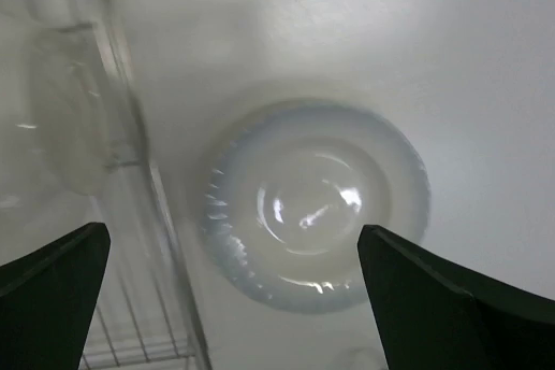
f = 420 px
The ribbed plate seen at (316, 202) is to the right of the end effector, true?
Yep.
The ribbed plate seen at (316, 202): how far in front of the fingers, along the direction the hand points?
Around 140 mm forward.
